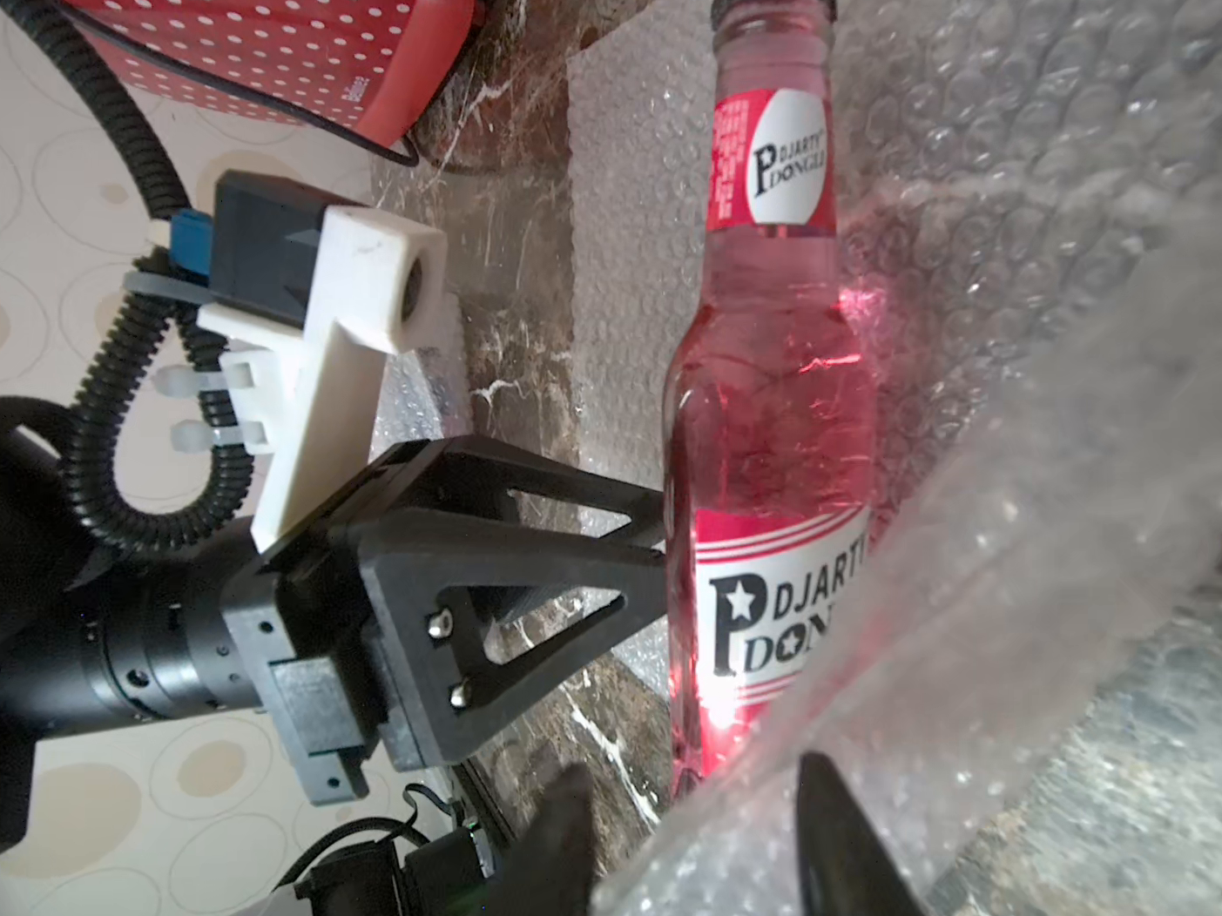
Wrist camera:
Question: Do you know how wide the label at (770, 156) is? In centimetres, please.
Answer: 2.4cm.

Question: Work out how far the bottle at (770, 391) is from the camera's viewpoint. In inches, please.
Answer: 4.8in.

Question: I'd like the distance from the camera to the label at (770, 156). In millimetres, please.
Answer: 117mm.

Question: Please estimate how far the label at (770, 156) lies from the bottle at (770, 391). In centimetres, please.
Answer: 4.4cm.

